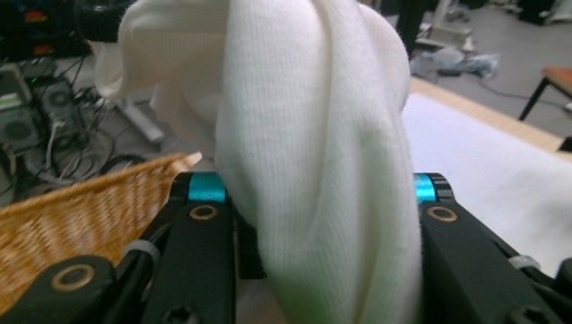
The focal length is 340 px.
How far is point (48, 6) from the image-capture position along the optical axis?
207.2cm

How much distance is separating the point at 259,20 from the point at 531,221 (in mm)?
546

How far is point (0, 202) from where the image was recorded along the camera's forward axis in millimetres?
1290

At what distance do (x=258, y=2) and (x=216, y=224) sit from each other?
47 mm

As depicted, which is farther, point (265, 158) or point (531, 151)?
point (531, 151)

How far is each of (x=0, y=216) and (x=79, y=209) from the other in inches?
2.52

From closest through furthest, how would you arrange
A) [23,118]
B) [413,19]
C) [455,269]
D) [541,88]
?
[455,269] < [23,118] < [413,19] < [541,88]

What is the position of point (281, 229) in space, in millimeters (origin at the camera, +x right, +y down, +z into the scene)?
(-1, 14, 68)

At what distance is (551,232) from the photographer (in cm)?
46.2

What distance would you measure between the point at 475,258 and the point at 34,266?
40.0 cm

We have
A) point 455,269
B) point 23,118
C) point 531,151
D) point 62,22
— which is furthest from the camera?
point 62,22

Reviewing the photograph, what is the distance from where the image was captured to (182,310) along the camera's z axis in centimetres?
5.2

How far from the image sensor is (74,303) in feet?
0.175

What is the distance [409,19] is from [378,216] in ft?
5.252

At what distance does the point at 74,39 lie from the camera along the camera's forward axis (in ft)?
7.233

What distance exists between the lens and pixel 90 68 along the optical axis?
208.7 centimetres

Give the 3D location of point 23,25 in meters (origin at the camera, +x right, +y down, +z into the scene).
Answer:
(-1.691, -0.880, 2.070)

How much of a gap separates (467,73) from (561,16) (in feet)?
8.395

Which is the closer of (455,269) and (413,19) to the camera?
(455,269)

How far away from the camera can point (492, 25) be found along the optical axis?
385.0 centimetres

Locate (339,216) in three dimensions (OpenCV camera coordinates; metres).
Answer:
(0.011, 0.011, 0.066)

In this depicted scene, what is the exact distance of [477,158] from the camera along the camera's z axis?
58.7 cm

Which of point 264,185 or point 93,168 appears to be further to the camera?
point 93,168
